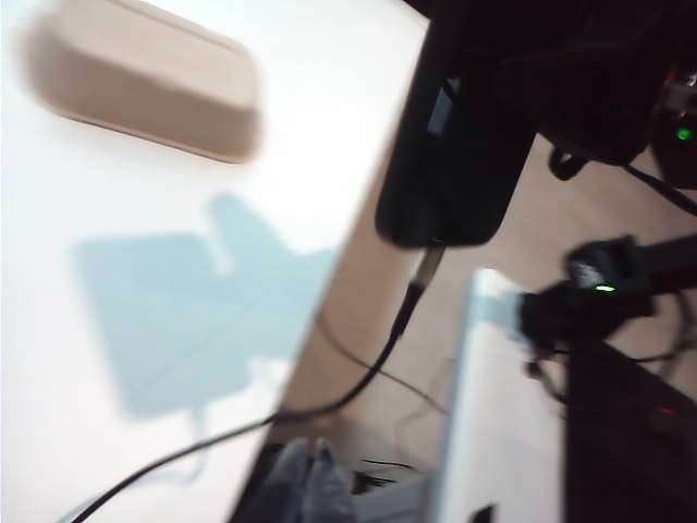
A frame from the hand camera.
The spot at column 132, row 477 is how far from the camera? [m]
That's 0.300 meters.
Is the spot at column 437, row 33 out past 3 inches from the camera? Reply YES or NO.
YES
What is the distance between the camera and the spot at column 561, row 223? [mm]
I'd say 2458 millimeters.
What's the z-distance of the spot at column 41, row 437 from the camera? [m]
Around 0.284 meters.
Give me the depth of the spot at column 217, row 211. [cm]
Approximately 41.4 centimeters.
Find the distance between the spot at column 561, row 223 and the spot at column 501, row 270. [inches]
It's about 25.8 inches.
